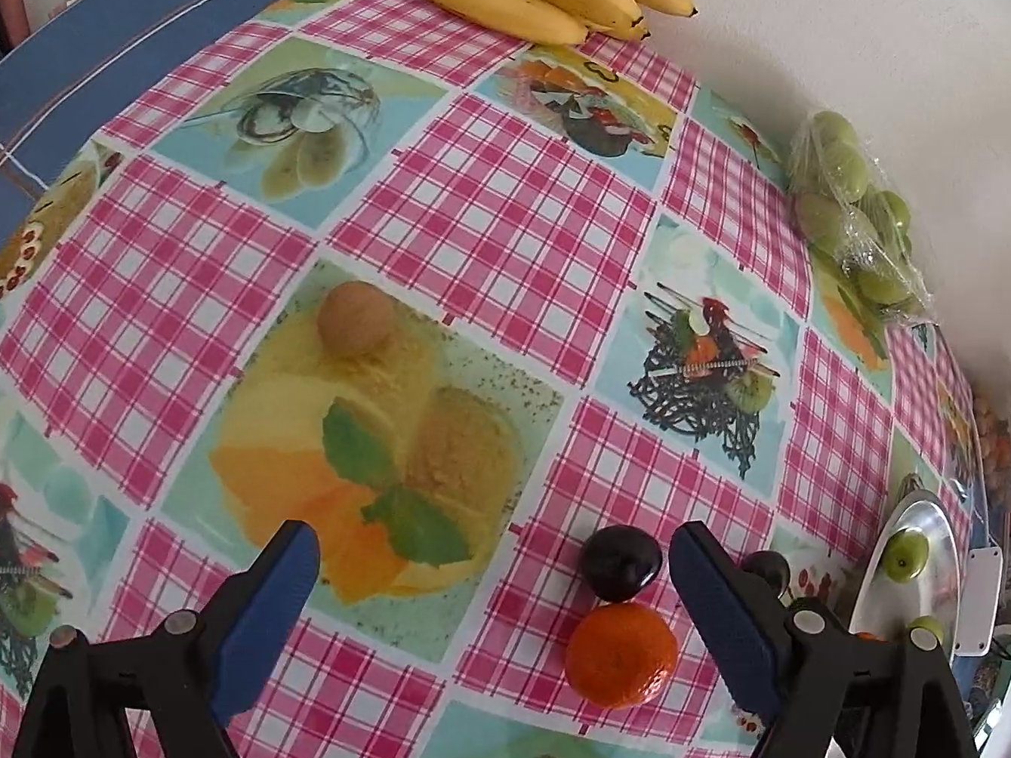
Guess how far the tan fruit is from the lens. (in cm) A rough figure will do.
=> Roughly 15 cm.
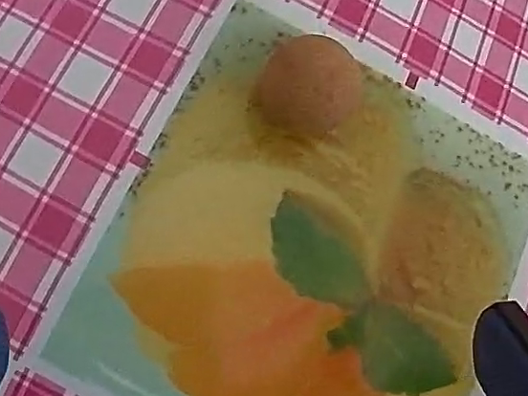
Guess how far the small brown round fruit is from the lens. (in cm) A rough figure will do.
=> Roughly 15 cm.
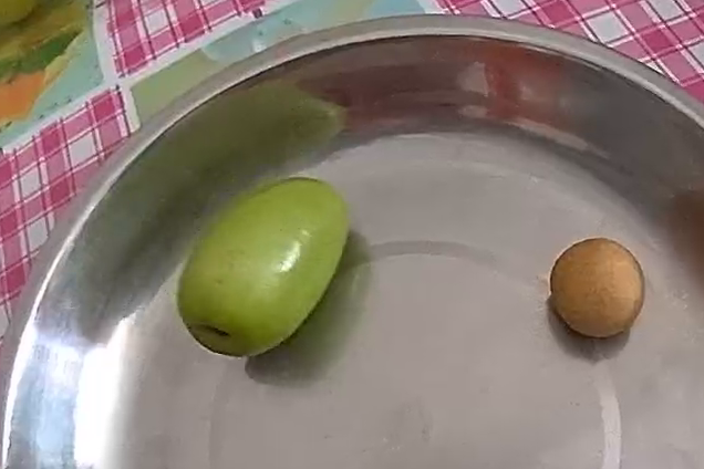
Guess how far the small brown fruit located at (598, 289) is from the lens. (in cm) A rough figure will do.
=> Roughly 17 cm.
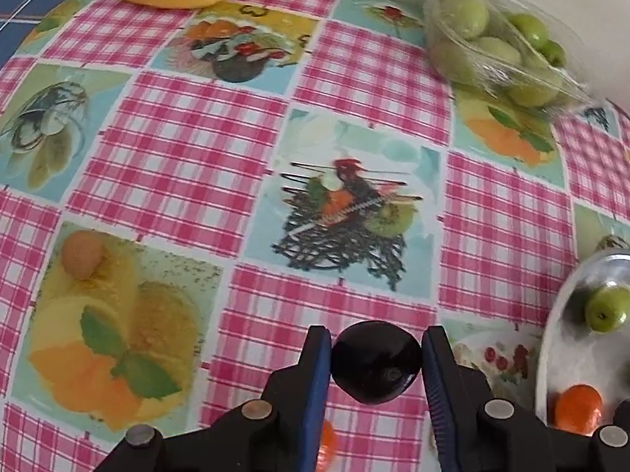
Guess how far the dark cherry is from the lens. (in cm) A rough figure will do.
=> Roughly 11 cm.
